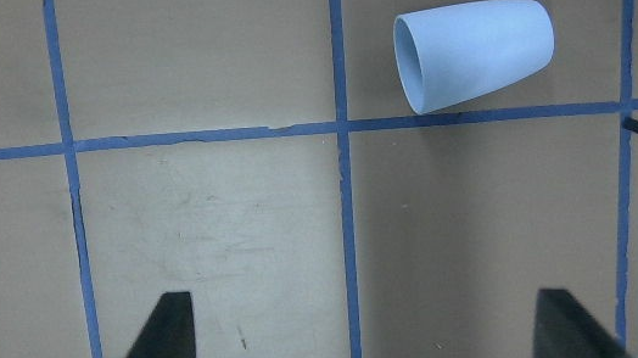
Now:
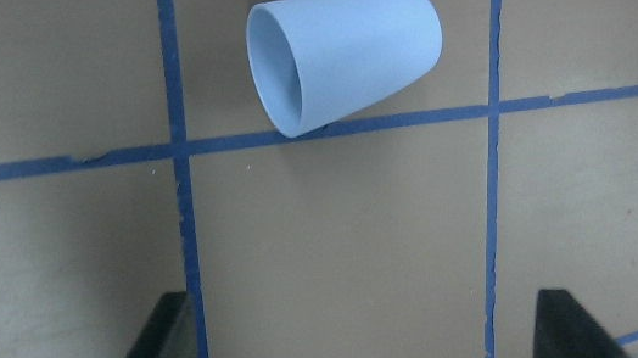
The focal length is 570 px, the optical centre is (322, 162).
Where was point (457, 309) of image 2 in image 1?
[583, 288]
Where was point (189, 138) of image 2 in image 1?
[349, 118]
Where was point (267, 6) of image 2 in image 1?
[403, 17]
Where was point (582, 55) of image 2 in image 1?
out of view
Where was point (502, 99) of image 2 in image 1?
[635, 97]
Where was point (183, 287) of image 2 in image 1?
[340, 231]
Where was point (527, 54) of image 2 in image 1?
out of view
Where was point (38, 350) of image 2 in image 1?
[240, 260]
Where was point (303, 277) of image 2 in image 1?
[436, 236]
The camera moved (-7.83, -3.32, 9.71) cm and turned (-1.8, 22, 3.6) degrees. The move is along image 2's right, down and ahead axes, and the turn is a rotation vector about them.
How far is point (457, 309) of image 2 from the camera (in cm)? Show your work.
Same point in image 1: (583, 288)
Lens distortion: small
Corrected for the turn = (583, 288) rotated by (1.8, -22, -3.6) degrees = (353, 250)
Parallax in x = 353 - 457 = -104 px
Pixels from centre = 353 - 322 = 31 px
Depth = (focal length * move right - pixels from centre * move ahead) / parallax = (570 * (-7.83) - 31 * 9.71) / (-104) = (-4463.1 - 301.01) / (-104) = -4764.11 / (-104) = 45.8 cm
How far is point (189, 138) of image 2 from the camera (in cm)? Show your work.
Same point in image 1: (349, 118)
Lens distortion: small
Corrected for the turn = (349, 118) rotated by (1.8, -22, -3.6) degrees = (119, 102)
Parallax in x = 119 - 189 = -70 px
Pixels from centre = 119 - 322 = -203 px
Depth = (focal length * move right - pixels from centre * move ahead) / parallax = (570 * (-7.83) - (-203) * 9.71) / (-70) = (-4463.1 - (-1971.13)) / (-70) = -2491.97 / (-70) = 35.6 cm
